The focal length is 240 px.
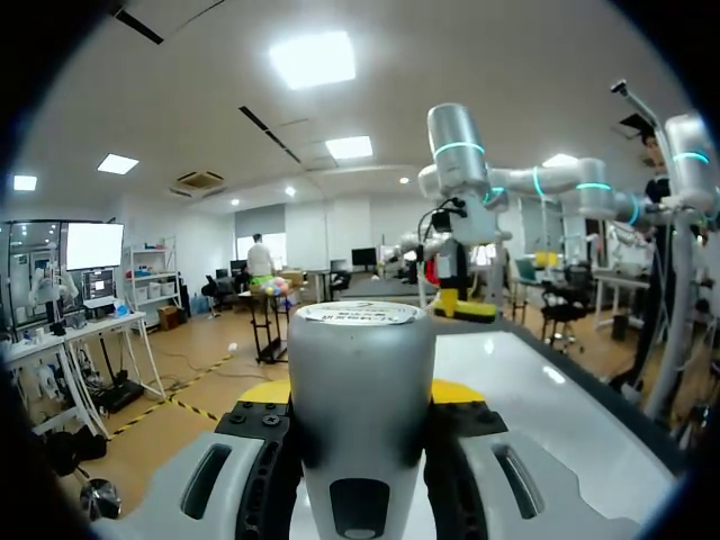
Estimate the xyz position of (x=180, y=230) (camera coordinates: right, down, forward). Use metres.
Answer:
(-3.901, -1.018, 3.840)

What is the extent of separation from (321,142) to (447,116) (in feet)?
9.94

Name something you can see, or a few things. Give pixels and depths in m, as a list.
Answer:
- probe (361, 371): 0.063 m

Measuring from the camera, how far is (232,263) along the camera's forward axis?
4.89 metres

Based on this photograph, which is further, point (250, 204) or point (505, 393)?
point (250, 204)

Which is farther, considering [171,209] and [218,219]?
[218,219]

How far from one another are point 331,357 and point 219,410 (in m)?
1.89

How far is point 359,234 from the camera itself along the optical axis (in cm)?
484.1

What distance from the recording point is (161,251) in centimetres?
334.1

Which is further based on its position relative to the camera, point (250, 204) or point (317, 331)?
point (250, 204)

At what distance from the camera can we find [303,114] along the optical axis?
207.7 centimetres

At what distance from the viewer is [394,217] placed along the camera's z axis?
477.1 cm

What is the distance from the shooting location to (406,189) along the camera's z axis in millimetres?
4708

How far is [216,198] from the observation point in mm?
3985

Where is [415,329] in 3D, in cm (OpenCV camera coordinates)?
(1.5, 1.6, 7.1)

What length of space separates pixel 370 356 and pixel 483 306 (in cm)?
34.8

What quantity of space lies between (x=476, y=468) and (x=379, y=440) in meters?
0.03

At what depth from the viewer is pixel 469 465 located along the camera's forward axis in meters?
0.04
